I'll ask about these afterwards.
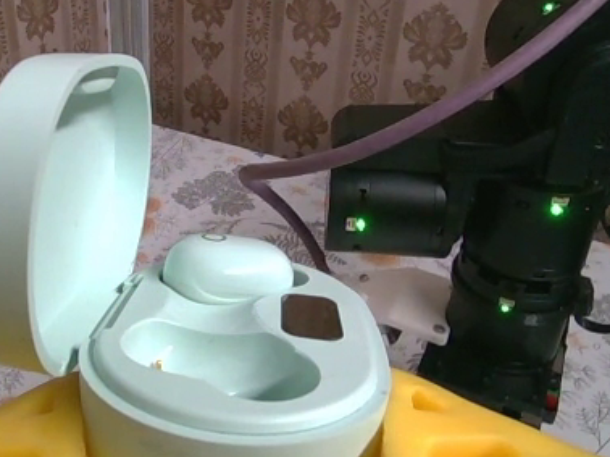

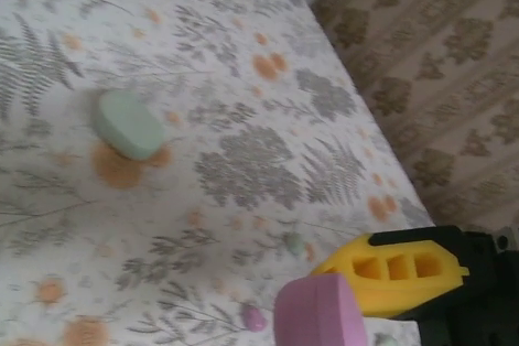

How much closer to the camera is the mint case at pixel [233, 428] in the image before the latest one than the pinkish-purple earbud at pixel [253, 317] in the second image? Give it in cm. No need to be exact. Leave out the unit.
30
